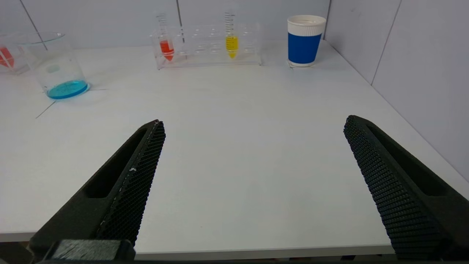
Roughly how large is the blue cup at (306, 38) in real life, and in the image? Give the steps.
Physical span ≈ 10.7 cm
Opposite edges: (306, 15), (306, 66)
Span in the image = 66 − 15 = 51 px
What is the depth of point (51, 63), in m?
0.404
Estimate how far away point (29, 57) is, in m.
0.391
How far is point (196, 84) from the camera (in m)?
0.468
